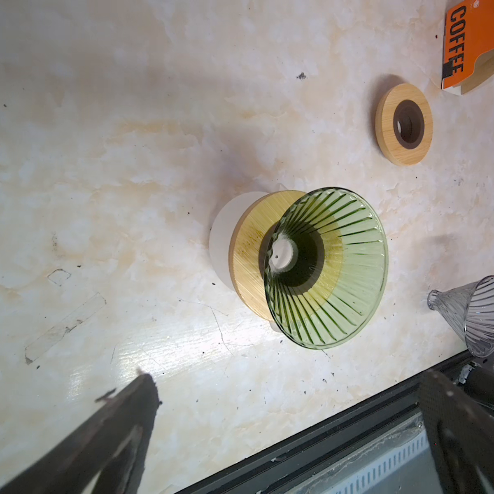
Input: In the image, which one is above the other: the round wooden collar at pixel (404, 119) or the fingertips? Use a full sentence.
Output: The round wooden collar at pixel (404, 119) appears above the fingertips in the image.
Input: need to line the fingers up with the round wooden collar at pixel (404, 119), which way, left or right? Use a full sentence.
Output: The lateral correction needed for the round wooden collar at pixel (404, 119) is to the right.
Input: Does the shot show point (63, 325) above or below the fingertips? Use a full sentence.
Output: Point (63, 325) appears above the fingertips in the shot.
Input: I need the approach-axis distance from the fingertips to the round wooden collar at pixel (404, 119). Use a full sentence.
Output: The forward distance from the fingertips along the gripper's pointing direction to the round wooden collar at pixel (404, 119) is 34.2 centimetres.
